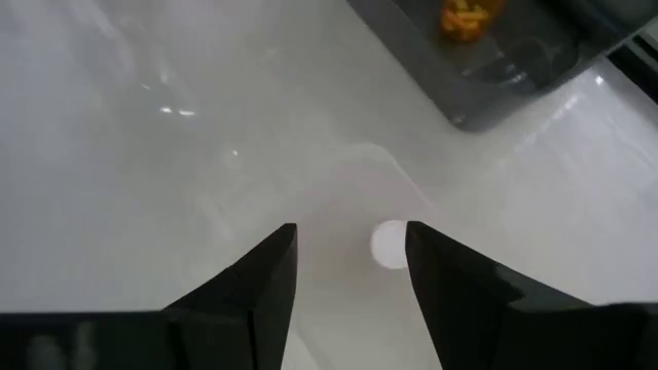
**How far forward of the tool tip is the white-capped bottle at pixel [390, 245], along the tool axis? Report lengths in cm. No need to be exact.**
About 6 cm along the axis.

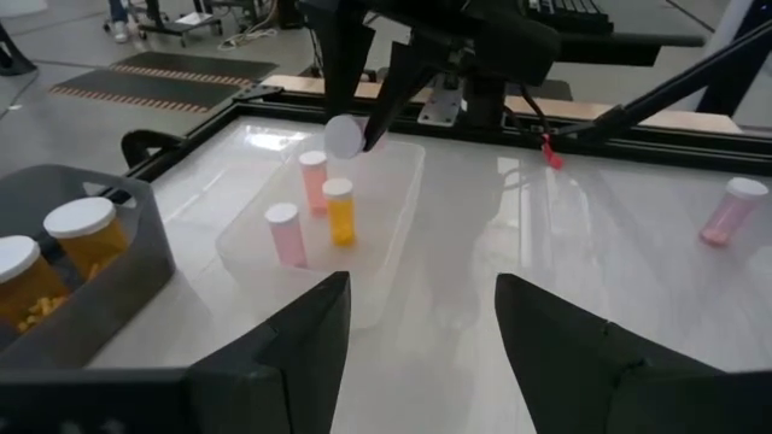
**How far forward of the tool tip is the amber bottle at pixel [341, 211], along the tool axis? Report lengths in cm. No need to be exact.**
About 23 cm along the axis.

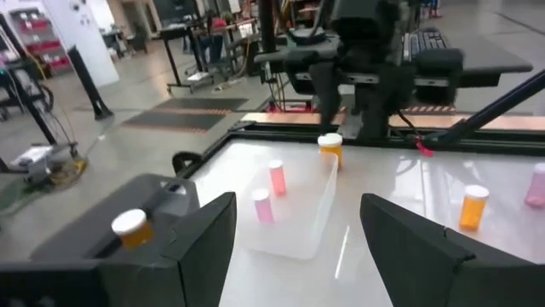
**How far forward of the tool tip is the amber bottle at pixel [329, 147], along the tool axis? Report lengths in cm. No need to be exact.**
About 39 cm along the axis.

